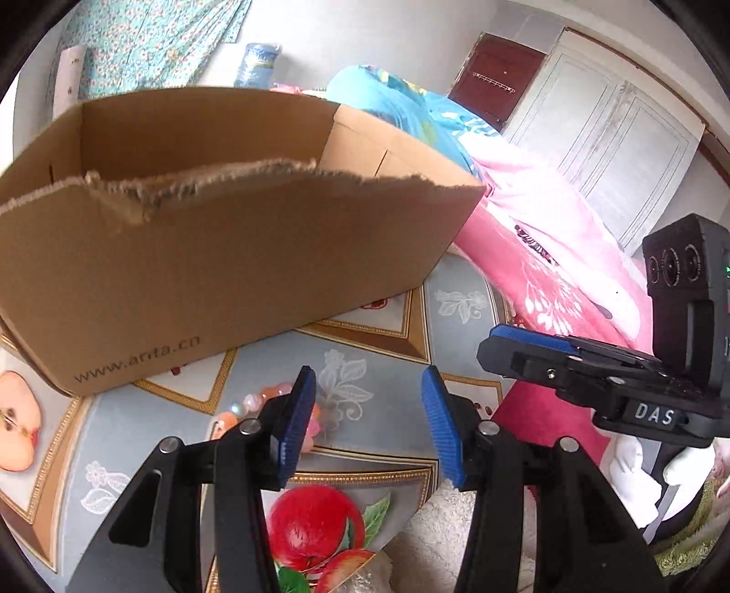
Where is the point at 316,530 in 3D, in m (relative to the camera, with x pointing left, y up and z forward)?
(0.024, -0.107, 0.102)

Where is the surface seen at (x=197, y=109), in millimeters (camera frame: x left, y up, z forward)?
(160, 189, 181)

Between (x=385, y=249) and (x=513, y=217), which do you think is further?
(x=513, y=217)

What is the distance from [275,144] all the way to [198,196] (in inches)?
10.02

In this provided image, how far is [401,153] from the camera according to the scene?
0.24m

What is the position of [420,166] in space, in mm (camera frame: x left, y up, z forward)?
(-50, 127, 226)

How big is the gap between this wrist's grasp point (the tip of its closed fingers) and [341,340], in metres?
0.06

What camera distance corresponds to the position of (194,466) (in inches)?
2.49

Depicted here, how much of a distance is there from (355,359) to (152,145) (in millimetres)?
273

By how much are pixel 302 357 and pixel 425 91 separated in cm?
94.2

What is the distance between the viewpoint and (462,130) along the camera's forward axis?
0.60 meters

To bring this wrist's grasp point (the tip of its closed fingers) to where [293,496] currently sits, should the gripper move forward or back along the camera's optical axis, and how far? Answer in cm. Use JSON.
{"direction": "back", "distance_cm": 2.0}

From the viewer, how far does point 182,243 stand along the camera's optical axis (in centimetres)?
7.9

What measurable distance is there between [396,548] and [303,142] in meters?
0.40

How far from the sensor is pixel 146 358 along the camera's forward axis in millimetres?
105

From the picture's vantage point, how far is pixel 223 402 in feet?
0.42

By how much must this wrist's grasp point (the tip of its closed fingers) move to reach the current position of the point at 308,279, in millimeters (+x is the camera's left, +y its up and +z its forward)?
(30, 50, 14)

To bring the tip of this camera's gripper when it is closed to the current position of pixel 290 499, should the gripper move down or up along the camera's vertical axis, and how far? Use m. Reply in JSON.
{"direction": "down", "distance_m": 0.058}

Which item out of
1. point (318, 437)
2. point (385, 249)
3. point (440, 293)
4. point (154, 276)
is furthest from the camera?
point (440, 293)

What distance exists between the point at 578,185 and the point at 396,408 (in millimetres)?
2713

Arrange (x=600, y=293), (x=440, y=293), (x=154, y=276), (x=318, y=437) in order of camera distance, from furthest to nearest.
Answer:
1. (x=600, y=293)
2. (x=440, y=293)
3. (x=318, y=437)
4. (x=154, y=276)

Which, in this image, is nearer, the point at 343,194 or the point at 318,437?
the point at 343,194

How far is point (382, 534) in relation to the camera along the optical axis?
112 millimetres

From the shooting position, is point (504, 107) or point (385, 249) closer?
point (385, 249)

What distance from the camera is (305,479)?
0.12m

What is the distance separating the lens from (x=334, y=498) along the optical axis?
117 mm
